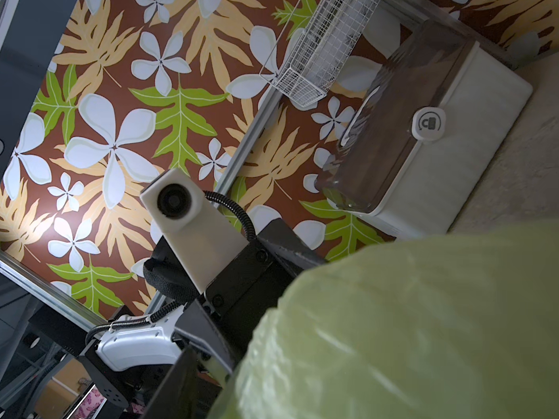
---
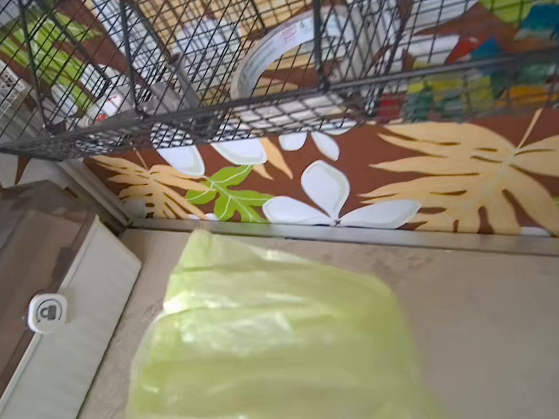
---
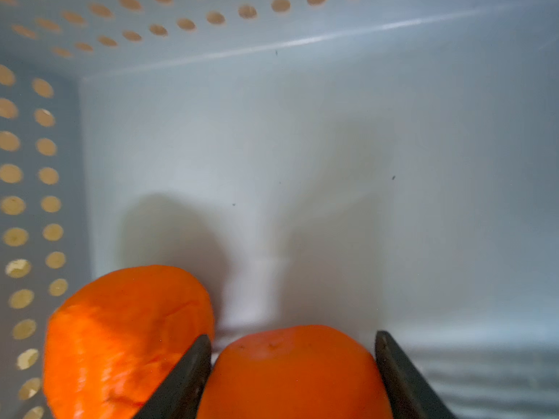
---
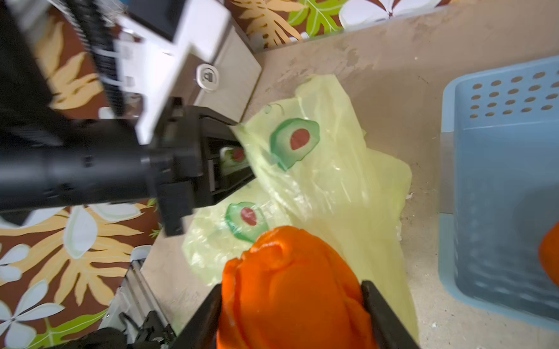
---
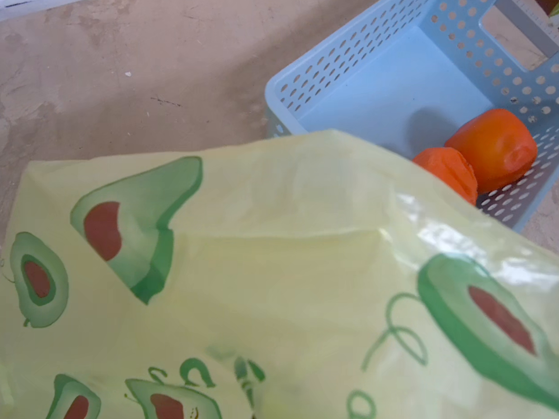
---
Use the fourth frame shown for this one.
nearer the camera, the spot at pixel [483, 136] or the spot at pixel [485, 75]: spot at pixel [485, 75]
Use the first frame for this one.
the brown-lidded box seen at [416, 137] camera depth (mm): 489
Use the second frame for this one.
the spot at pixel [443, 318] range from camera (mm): 409
